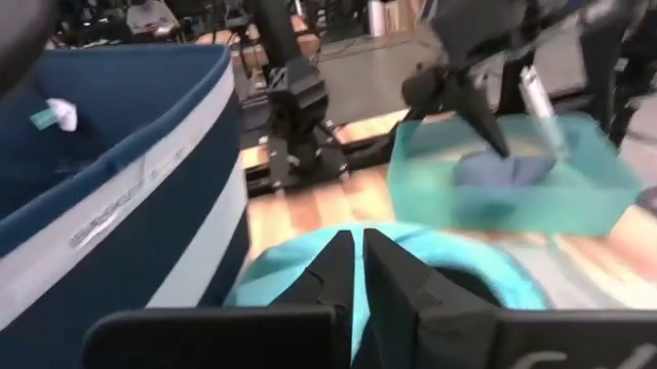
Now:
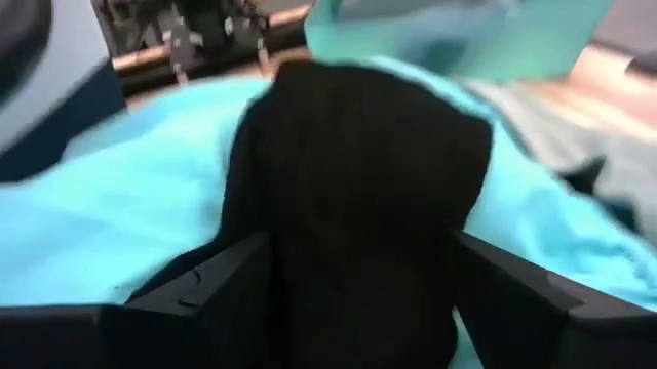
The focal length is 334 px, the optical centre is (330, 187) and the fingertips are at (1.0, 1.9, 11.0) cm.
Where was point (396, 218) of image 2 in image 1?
out of view
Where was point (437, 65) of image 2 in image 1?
[490, 217]
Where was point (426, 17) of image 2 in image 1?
[482, 189]
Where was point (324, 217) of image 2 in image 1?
out of view
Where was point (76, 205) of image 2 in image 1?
out of view
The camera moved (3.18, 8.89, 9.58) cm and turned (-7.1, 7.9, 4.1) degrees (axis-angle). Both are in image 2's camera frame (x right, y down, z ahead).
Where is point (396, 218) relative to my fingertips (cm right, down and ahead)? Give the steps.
Same point in image 1: out of view, so can't triangulate
Depth ≈ 11.0 cm
Right of the camera = (x - centre x) × depth / focal length = (396 - 330) × 11.0 / 334 = 2.2 cm
Down from the camera = (y - centre y) × depth / focal length = (218 - 187) × 11.0 / 334 = 1.0 cm
Offset = (right, down, depth) - fingertips = (2.2, 1.0, 11.0) - (1.0, 1.9, 11.0) = (1.2, -0.9, 0.0) cm
Between the fingers? yes
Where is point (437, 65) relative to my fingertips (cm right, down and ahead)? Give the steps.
Same point in image 1: (490, 217)
Lens distortion: small
With the camera's turn undone = (490, 217) rotated by (7.1, -7.9, -4.1) degrees = (437, 166)
Disparity in y = 166 - 65 = 101 px
Pixels from centre = 166 - 187 = -21 px
Depth = (focal length × move down - pixels from centre × move ahead) / disparity = (334 × 8.89 - (-21) × 9.58) / 101 = (2969.26 - (-201.18)) / 101 = 3170.44 / 101 = 31.4 cm
Right of the camera ≈ 10.2 cm
Down from the camera ≈ -11.7 cm
Offset = (right, down, depth) - fingertips = (10.2, -11.7, 31.4) - (1.0, 1.9, 11.0) = (9.2, -13.6, 20.4) cm
Between the fingers? no
